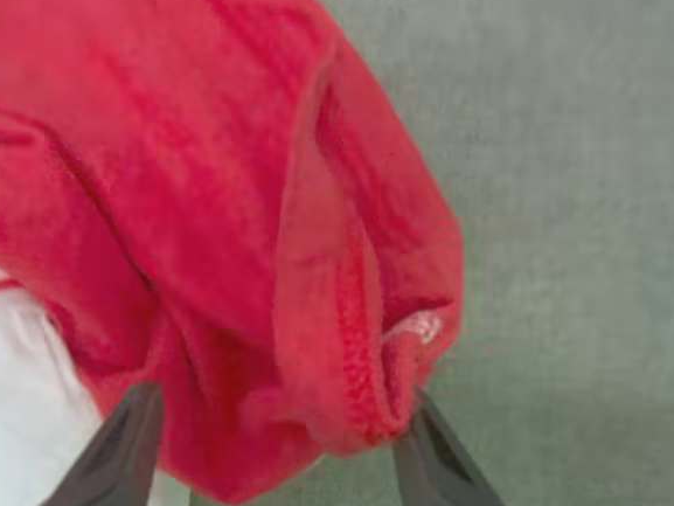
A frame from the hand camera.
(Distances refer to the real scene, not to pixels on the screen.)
A straight line from pixel (436, 472) to pixel (25, 490) would be 4 inches long.
The z-distance from the camera to pixel (37, 449) is 4 inches.
Pixel (25, 490) is at a depth of 4 inches.
